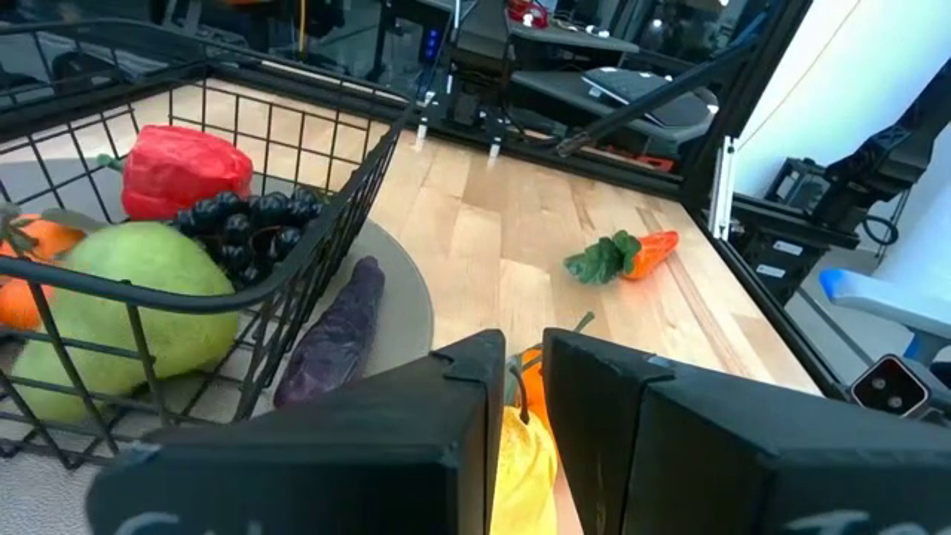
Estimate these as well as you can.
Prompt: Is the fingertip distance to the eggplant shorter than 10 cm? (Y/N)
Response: N

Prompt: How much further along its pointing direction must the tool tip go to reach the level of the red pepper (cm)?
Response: approx. 21.4 cm

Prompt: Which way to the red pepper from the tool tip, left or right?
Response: left

